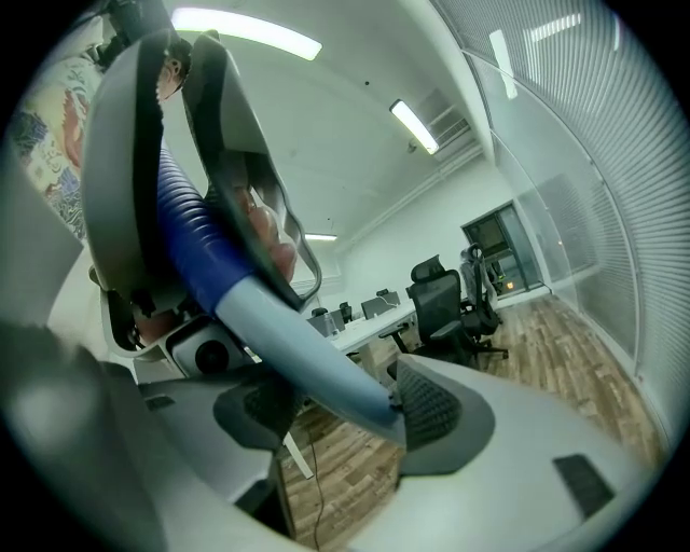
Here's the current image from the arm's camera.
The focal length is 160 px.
Relative to the camera, the spot at pixel (352, 205) is deeper than the spot at pixel (386, 181) by 1.9 ft.
From the viewpoint of this photo, the spot at pixel (436, 181) is 10.3 ft away.
From where the picture was taken, the spot at pixel (322, 191) is about 11.6 ft away.
